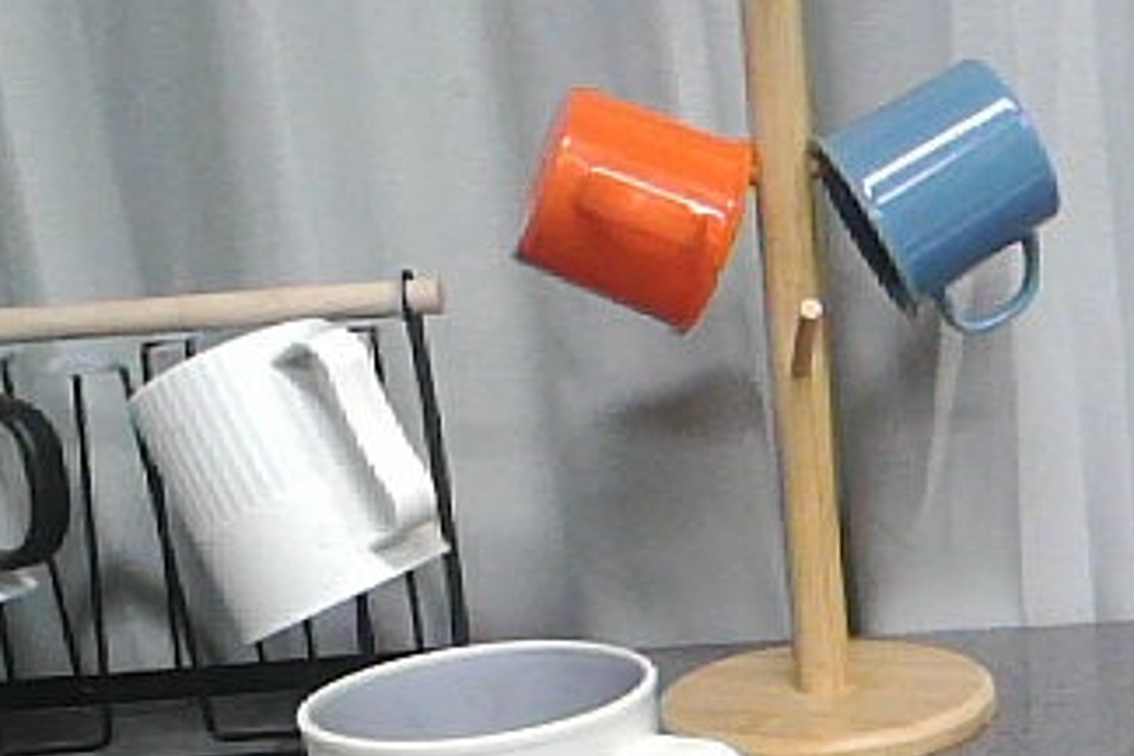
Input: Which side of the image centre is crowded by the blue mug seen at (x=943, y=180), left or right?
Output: Right
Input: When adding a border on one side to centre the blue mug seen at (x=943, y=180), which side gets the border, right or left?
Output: Right
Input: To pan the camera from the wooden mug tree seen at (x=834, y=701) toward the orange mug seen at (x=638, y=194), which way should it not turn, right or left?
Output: Right
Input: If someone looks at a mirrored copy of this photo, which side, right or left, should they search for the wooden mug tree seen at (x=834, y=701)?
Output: Left
